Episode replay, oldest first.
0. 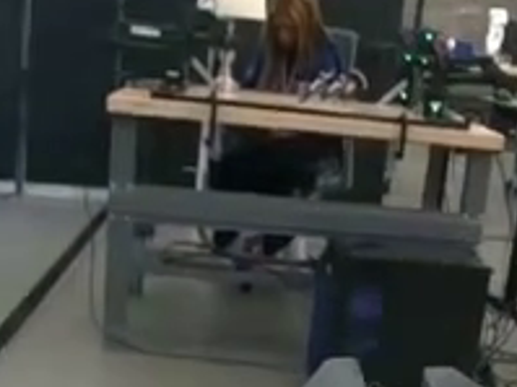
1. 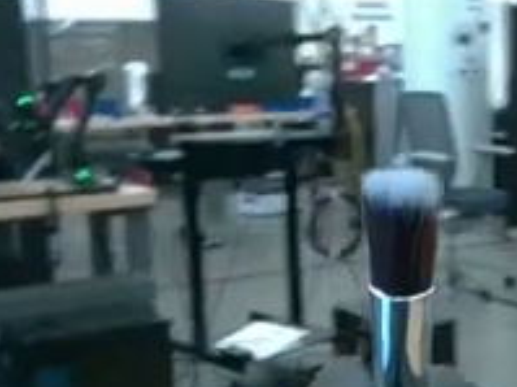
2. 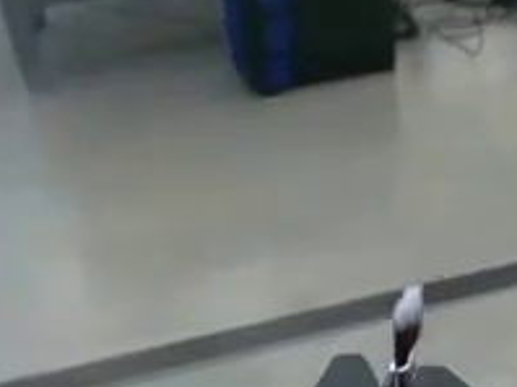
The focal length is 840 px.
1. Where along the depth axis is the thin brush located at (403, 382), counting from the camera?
about 0.10 metres
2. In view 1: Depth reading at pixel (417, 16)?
about 5.22 metres
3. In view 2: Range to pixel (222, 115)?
about 2.49 metres
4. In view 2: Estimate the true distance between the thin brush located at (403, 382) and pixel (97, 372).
about 1.63 metres
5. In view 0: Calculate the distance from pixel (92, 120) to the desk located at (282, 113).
about 2.26 metres
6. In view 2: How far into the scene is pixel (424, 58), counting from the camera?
about 2.64 metres
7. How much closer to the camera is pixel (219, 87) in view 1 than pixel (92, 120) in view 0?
1.38 metres
